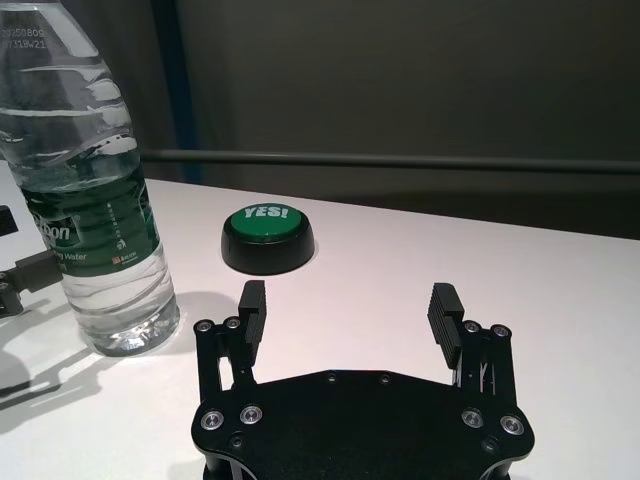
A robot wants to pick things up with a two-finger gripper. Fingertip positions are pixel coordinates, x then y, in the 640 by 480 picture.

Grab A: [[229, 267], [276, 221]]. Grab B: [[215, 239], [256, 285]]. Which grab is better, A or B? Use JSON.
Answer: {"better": "A", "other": "slips"}

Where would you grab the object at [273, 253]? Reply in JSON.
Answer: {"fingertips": [[245, 272], [317, 234]]}

